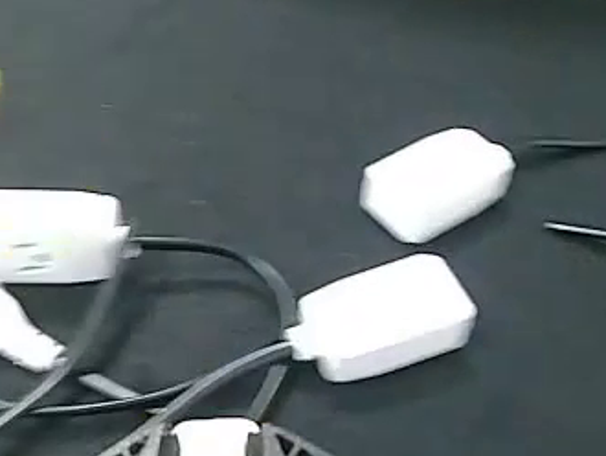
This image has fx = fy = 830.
Input: If the camera had to dodge the white corded block at pixel (437, 181), which way should it dodge, right or left?
Output: left
Input: In standard image coordinates, is the x value of the white corded block at pixel (437, 181) greater than half the image width?
Output: yes
